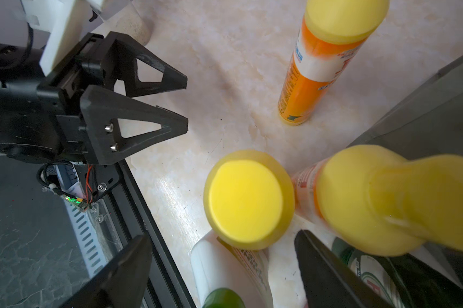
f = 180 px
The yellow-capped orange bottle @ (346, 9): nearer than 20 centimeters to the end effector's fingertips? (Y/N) Y
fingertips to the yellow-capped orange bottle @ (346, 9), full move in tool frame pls 8.0 centimeters to the right, 10.6 centimeters up, 8.0 centimeters forward
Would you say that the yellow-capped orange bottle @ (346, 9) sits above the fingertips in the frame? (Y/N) Y
